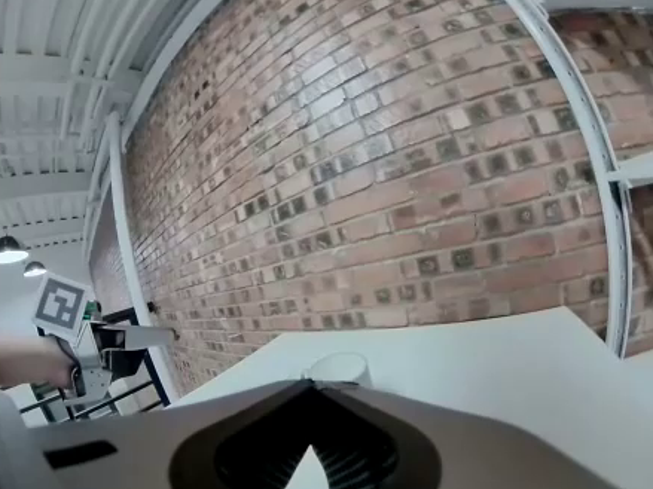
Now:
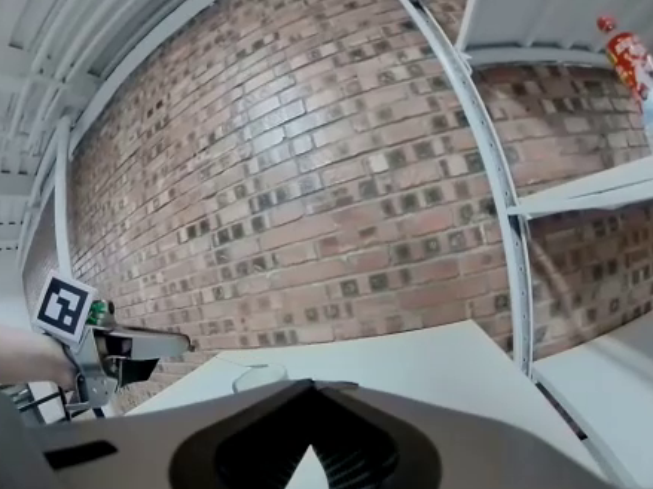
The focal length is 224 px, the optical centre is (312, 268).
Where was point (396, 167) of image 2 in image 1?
[479, 123]
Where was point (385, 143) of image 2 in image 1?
[464, 97]
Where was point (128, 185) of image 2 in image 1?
[182, 168]
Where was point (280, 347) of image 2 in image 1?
[346, 330]
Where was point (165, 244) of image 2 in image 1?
[224, 224]
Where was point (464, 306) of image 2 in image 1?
[558, 290]
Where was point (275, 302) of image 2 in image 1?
[342, 281]
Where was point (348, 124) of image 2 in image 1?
[418, 77]
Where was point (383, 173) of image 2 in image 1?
[464, 130]
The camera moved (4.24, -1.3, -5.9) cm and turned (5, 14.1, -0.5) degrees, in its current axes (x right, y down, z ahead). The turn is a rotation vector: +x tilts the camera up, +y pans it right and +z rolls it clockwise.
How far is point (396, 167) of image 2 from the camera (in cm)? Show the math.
Match in image 1: (479, 123)
Lens distortion: too large to triangulate
Estimated depth: about 52.8 cm
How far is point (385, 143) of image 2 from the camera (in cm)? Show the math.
Match in image 1: (464, 97)
Lens distortion: too large to triangulate
Estimated depth: about 52.8 cm
